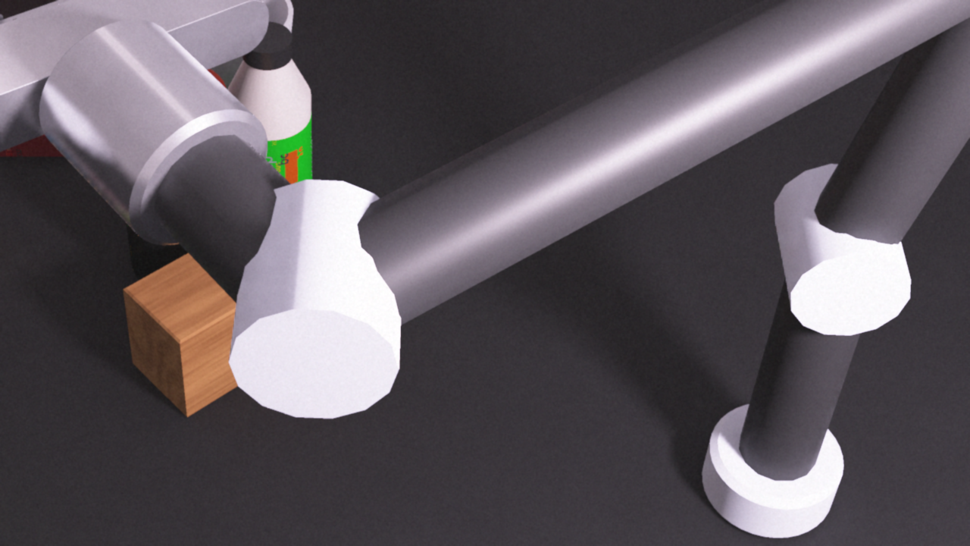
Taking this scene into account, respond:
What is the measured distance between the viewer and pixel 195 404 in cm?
96.7

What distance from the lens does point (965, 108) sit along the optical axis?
0.73 metres

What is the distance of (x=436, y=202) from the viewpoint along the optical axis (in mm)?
585

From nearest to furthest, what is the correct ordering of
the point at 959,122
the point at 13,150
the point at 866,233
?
the point at 959,122 → the point at 866,233 → the point at 13,150

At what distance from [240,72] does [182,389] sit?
0.19 meters

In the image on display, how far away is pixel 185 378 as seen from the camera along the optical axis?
37.22 inches

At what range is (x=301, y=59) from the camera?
1.20 m

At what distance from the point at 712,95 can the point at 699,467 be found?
1.318 feet

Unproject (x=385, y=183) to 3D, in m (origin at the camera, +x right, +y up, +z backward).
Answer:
(-0.067, 0.060, -1.118)

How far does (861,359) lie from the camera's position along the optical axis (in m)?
1.04

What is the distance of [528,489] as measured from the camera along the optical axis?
951 mm

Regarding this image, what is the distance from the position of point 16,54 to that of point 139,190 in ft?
0.27

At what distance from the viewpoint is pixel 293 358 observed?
0.57 m

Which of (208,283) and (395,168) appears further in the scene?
(395,168)

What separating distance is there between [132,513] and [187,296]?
12.5 centimetres

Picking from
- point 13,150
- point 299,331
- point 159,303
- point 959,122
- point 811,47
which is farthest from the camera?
point 13,150

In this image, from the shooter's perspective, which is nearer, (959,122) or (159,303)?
(959,122)

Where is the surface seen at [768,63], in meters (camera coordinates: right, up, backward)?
(0.105, 0.078, -0.619)

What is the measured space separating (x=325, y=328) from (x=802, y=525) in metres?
0.46

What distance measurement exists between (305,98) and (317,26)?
232 mm

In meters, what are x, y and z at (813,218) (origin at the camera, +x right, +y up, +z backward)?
(0.158, 0.026, -0.804)

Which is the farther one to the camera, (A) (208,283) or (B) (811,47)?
(A) (208,283)

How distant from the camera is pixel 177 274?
95.8cm
